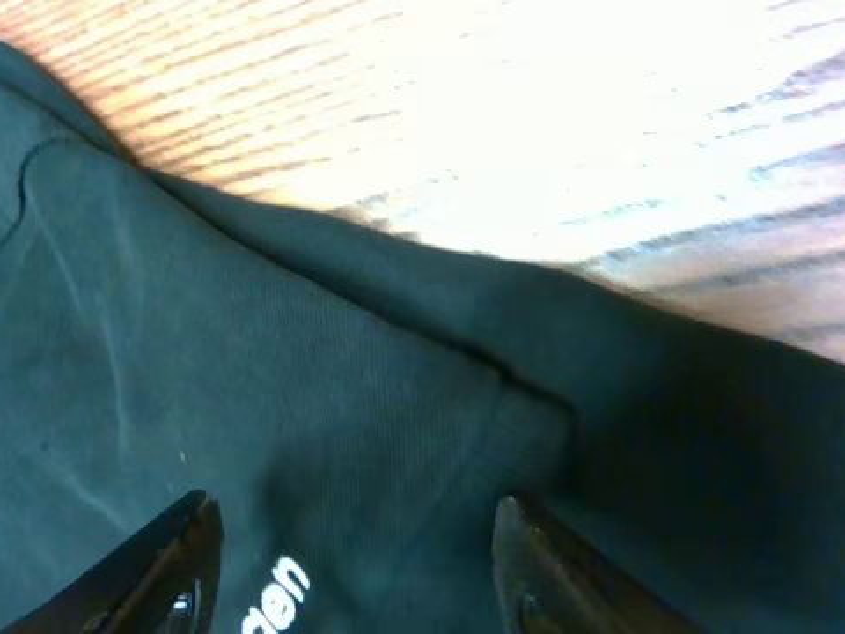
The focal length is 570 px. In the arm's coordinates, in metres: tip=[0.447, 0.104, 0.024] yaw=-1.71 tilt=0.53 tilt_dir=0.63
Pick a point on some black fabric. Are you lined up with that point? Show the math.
Black fabric: at (104, 337)
Going straight down, the gripper lands at: (379, 500)
Gap right in the picture: about -0.078 m
Gap up in the picture: about 0.026 m
Picture right, in the arm's axes = (cos(yaw), sin(yaw)) = (cos(-1.71), sin(-1.71)) = (-0.139, -0.990)
Picture up, in the arm's axes = (-sin(yaw), cos(yaw)) = (0.990, -0.139)
Move = gap right * picture right + gap up * picture up = -0.078 * (-0.139, -0.990) + 0.026 * (0.990, -0.139) = (0.037, 0.074) m
Target = tip + move = (0.447, 0.104) + (0.037, 0.074) = (0.484, 0.178) m
Length of the move = sqrt(0.037^2 + 0.074^2) = 0.083 m
Lined up (within 0.02 m)? 0.083 >= 0.02, so no
